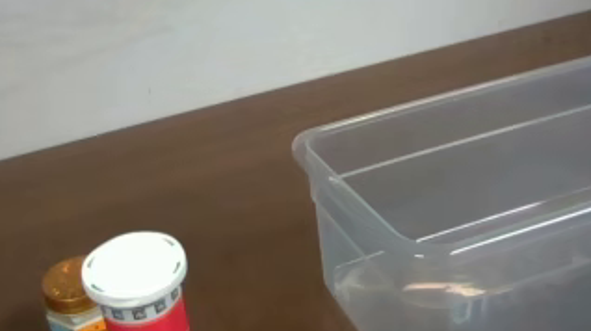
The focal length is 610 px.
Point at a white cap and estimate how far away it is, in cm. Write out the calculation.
Pixel: (134, 266)
Edges: (85, 282), (184, 257)
Apparent span = sqrt((184 - 85)**2 + (282 - 257)**2) = 102 px
Actual span ~ 3.1 cm
Distance from the camera = focal length * actual span / apparent span = 610 * 3.1 / 102 = 18.5 cm
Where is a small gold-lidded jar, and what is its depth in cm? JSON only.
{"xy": [73, 311], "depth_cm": 33.0}
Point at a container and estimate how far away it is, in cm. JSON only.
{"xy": [539, 263], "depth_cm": 25.1}
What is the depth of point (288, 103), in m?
0.635
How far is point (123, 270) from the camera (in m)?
0.183
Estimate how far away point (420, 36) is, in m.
0.711
